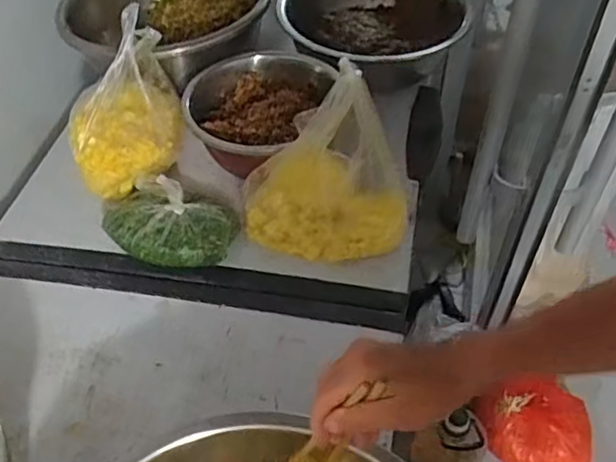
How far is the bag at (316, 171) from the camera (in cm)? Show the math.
Endpoints: (342, 59), (340, 261)
Real size ≈ 27.0 cm
Size in the image = √((342 - 340)² + (261 - 59)²) = 202 px
Focal length ≈ 580 px
Depth = focal length · real size / size in the image = 580 · 27.0 / 202 = 77.5 cm
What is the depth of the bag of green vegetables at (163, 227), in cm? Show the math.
Endpoints: (106, 202), (226, 257)
Real size ≈ 19.1 cm
Size in the image = √((226 - 106)² + (257 - 202)²) = 132 px
Depth = focal length · real size / size in the image = 580 · 19.1 / 132 = 83.9 cm
